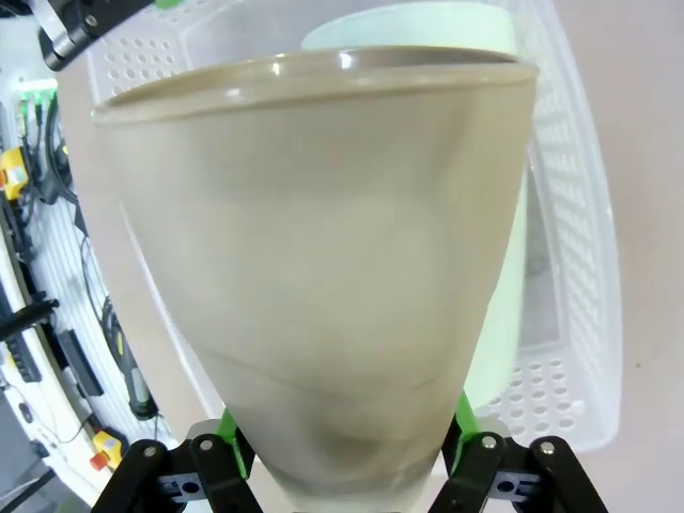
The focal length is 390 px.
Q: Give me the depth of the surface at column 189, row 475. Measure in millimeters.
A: 83 millimeters.
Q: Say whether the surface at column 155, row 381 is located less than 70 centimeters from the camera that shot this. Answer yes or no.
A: Yes.
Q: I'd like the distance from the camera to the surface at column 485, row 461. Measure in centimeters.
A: 8.5 centimeters.
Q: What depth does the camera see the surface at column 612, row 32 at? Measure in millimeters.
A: 136 millimeters.
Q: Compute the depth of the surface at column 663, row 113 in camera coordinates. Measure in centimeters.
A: 13.9 centimeters.
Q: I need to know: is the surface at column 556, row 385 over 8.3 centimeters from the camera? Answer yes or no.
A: Yes.
